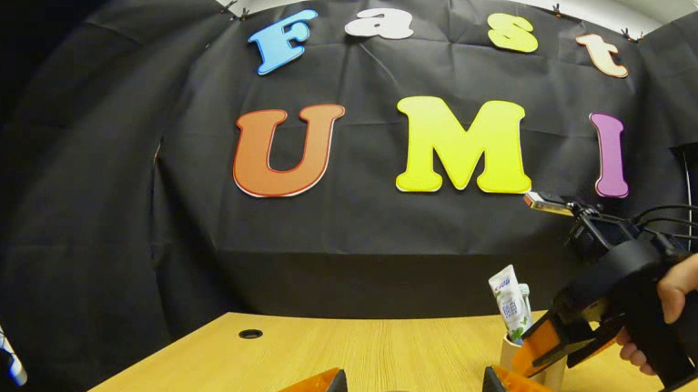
The point at [567, 58] sits deeper in the scene than the point at [554, 277], by 14.3 centimetres.
The camera depth at the point at [175, 226] is 65.7 centimetres.
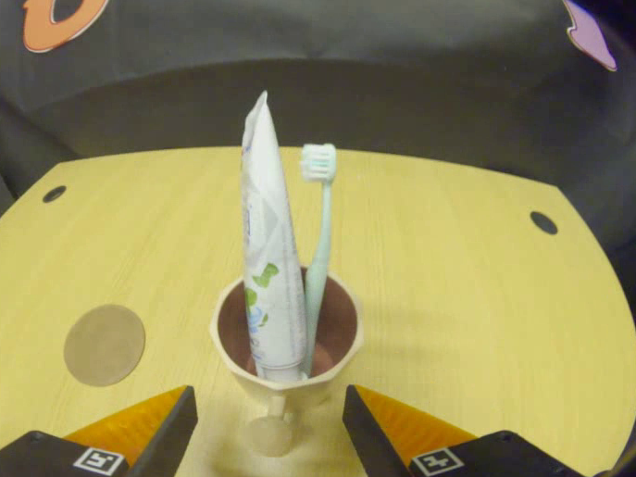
The beige cup at [278, 391] sits deeper in the scene than the point at [104, 435], by 5.0 centimetres.
The camera depth at the white toothpaste tube at [268, 238] is 12.3 centimetres.
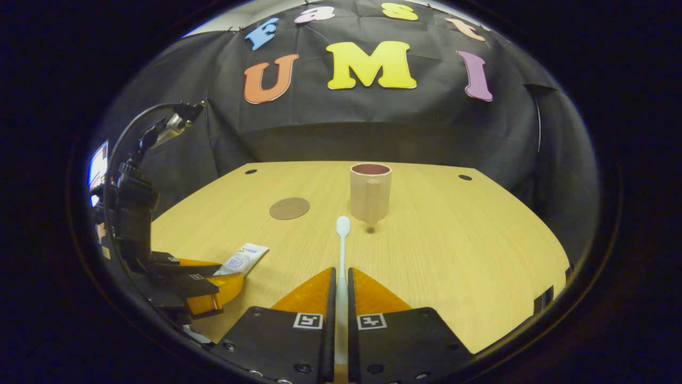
The camera depth at the point at [354, 324] is 6.3 centimetres.
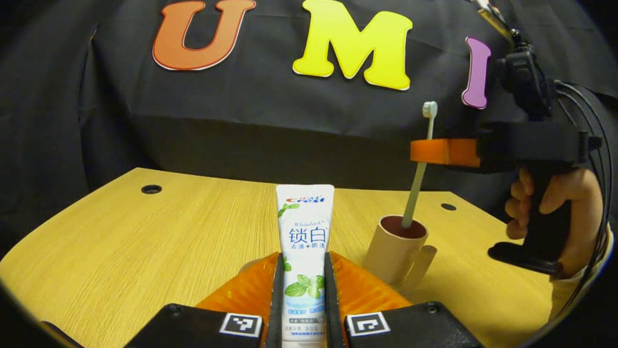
The camera depth at the toothpaste at [305, 244] is 13.5 centimetres.
